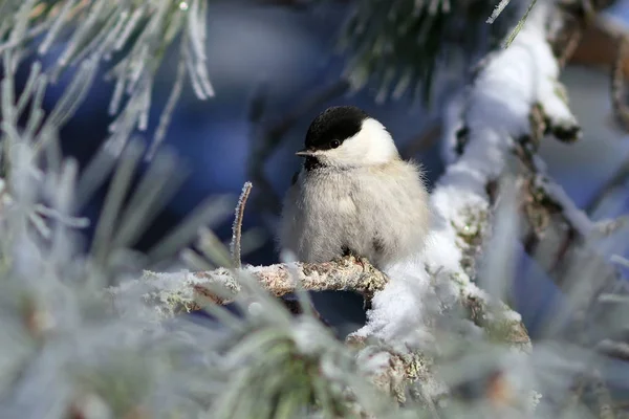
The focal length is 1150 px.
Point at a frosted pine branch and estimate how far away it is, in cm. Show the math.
Pixel: (268, 278)
Opposite edges: (111, 294), (386, 276)
Span in pixels = sqrt((386 - 111)^2 + (294 - 276)^2) = 276 px
Physical span: about 11.3 cm
Depth = focal length * physical span / span in pixels = 1150 * 11.3 / 276 = 47.1 cm
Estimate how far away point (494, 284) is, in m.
0.393
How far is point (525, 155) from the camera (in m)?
0.662
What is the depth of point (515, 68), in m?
0.697
